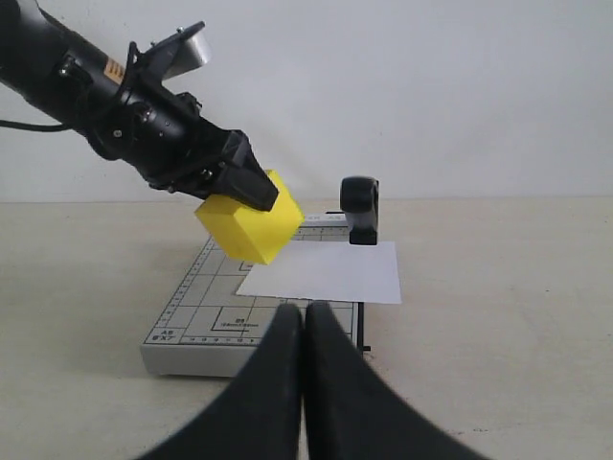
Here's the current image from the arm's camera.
### I want to know how far the spot at column 30, row 258 is from the camera. Reply in plain English.
Its depth is about 61.3 centimeters.

### How far back from the lens is the spot at column 248, row 277? Reply in plain English.
46.0 centimeters or so.

### distance from camera to the spot at column 518, row 439? Reply in plain English.
I'd say 32.4 centimeters.

### What is the Euclidean distance between the spot at column 78, row 391 and the spot at column 518, row 439? Reply in plain English.
They're about 34.1 centimeters apart.

### how much further back is the spot at column 284, row 273 compared to the spot at column 78, row 391
Reply in plain English.
by 6.7 centimeters

### What's the 3D distance the spot at column 248, row 277 to the spot at column 554, row 389? Reply in plain English.
Estimated: 27.2 centimeters.

### Estimate the camera's range to the spot at column 554, row 389. Reply in plain English.
Close to 36.0 centimeters.

